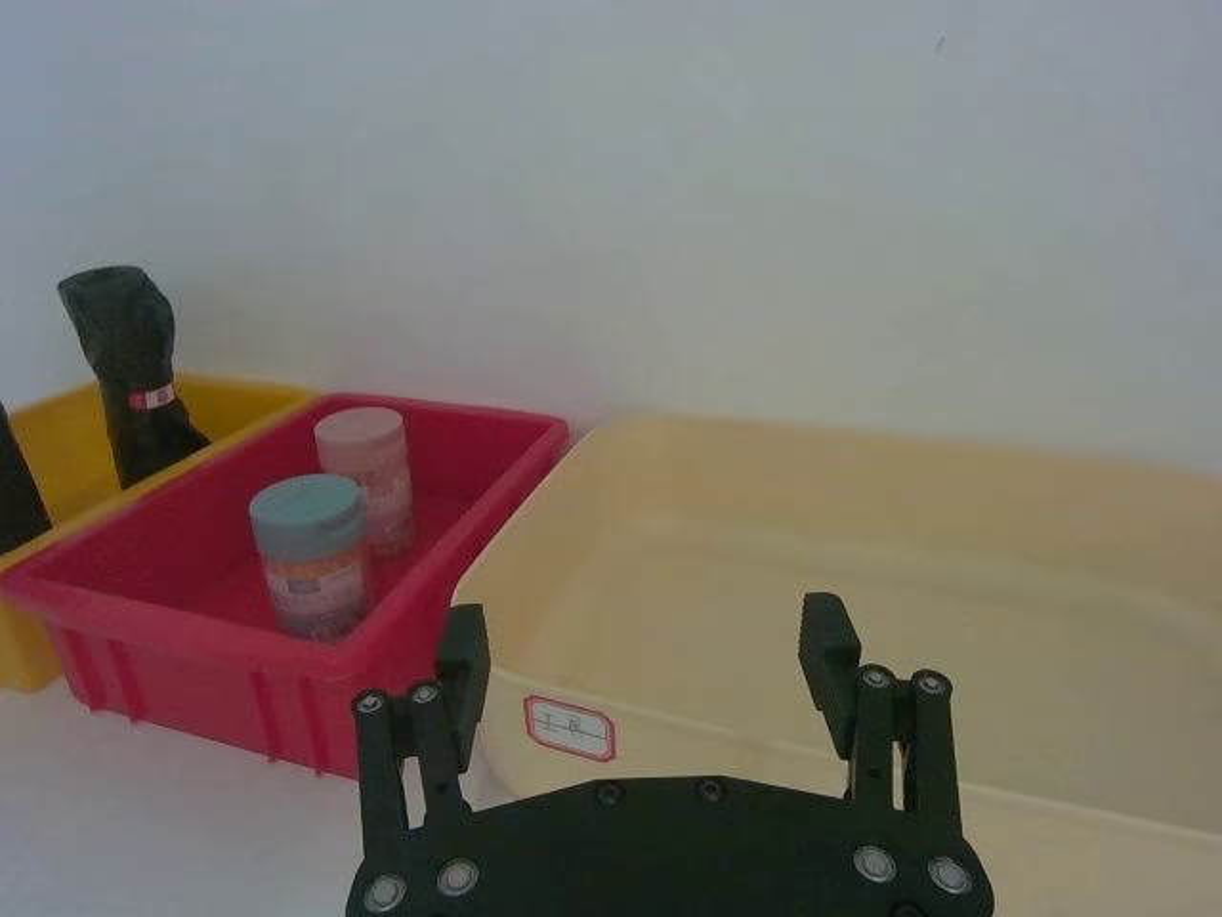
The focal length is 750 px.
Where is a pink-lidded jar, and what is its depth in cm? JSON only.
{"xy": [363, 440], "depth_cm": 41.6}
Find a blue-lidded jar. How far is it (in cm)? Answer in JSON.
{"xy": [308, 516], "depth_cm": 33.6}
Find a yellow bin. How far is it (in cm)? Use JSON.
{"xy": [62, 430], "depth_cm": 50.6}
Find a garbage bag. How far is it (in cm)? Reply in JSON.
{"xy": [121, 314], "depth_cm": 42.0}
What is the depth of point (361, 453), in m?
0.416
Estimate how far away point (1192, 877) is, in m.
0.193
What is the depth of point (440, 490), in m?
0.513
